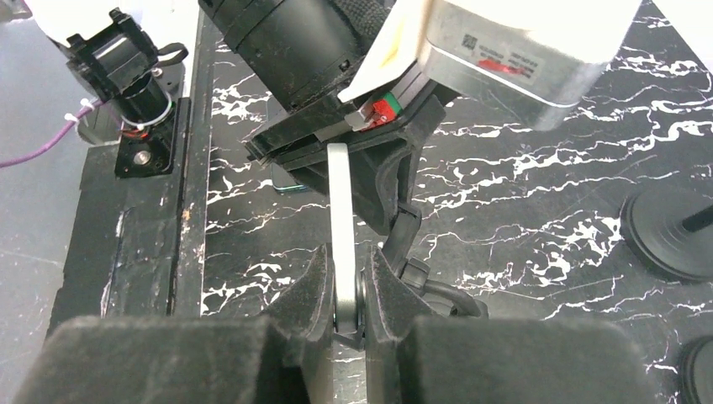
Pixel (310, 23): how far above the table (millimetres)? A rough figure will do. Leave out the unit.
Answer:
294
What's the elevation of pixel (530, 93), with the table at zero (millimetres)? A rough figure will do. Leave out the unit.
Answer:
316
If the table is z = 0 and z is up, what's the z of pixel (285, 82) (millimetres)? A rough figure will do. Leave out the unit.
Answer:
274
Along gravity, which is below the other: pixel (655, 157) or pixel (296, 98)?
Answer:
pixel (655, 157)
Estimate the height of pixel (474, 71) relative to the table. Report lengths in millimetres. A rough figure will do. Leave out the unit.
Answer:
316
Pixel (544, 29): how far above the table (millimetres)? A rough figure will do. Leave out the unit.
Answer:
330
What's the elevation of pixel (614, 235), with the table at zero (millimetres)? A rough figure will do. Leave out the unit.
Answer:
0
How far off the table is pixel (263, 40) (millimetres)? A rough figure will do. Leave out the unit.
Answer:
288
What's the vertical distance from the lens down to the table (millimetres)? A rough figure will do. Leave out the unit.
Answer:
380
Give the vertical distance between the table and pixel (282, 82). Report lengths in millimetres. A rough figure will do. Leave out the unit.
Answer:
274
